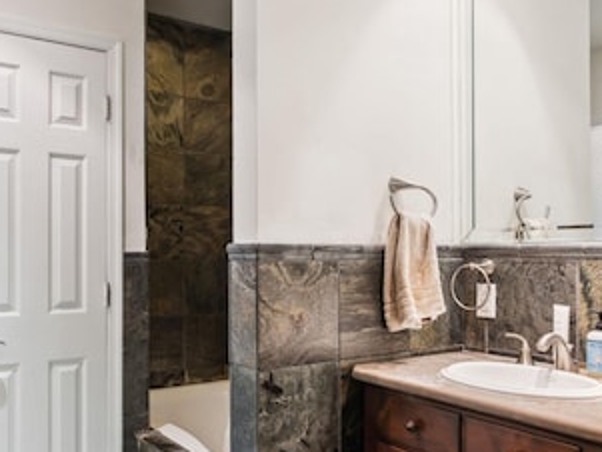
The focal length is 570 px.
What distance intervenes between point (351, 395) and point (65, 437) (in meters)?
1.21

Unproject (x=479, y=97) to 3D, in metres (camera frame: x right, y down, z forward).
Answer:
(0.66, -0.49, 2.25)

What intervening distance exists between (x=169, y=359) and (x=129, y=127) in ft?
4.69

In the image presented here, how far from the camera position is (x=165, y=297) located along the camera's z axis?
3196 millimetres

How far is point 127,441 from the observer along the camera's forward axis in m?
2.33

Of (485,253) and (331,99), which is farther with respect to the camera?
(485,253)

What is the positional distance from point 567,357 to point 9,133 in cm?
209

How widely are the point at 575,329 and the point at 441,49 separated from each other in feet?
3.48

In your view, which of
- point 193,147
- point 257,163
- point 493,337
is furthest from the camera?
point 193,147

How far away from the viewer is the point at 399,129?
2006 mm

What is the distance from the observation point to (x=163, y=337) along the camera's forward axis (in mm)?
3184

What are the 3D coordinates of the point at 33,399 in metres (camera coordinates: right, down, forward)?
(-1.05, 0.68, 2.13)

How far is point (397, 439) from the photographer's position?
1.69 metres

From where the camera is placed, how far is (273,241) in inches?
66.1

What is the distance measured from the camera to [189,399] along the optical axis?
3.08 meters

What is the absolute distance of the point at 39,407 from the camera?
7.03 feet

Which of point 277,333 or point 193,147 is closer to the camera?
point 277,333

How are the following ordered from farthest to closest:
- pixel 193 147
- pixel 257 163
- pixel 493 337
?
pixel 193 147
pixel 493 337
pixel 257 163

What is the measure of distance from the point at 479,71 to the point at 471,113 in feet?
0.54

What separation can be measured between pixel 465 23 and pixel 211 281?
1946 mm

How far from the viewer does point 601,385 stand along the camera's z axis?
1650 mm

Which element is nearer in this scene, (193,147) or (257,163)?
(257,163)

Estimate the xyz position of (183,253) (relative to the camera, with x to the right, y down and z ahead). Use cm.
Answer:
(-70, 16, 325)
